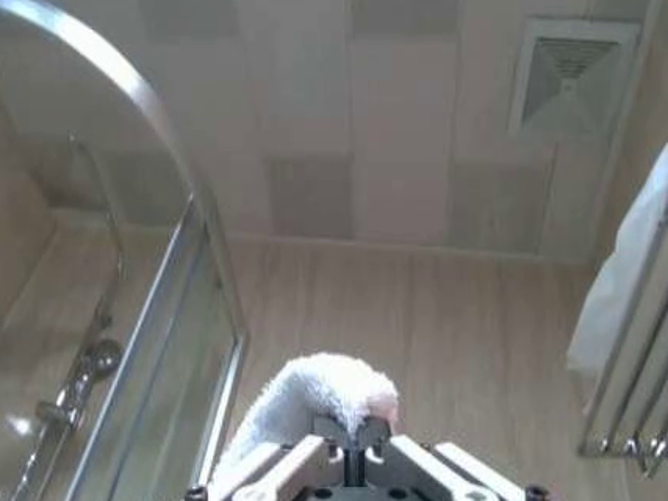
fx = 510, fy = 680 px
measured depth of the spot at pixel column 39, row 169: 1.56 m
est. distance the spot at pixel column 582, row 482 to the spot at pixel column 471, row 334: 0.44 m
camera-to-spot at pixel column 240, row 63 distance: 1.56 m
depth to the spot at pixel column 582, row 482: 1.32 m
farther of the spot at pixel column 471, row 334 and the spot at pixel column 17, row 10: the spot at pixel column 471, row 334
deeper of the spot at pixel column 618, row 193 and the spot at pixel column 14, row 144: the spot at pixel column 14, row 144
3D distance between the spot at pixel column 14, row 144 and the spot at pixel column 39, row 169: 0.32 m
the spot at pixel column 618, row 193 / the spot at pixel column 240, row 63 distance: 1.15 m
